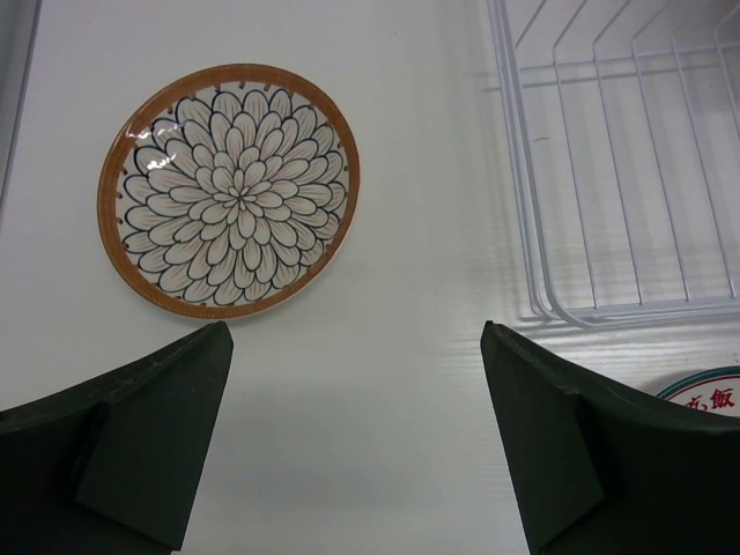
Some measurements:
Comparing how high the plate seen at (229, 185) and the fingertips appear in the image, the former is higher.
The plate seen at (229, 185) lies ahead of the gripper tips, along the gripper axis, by 8.4in.
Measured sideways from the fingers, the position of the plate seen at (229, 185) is 4.3in left.
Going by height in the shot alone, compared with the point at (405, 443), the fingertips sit higher.
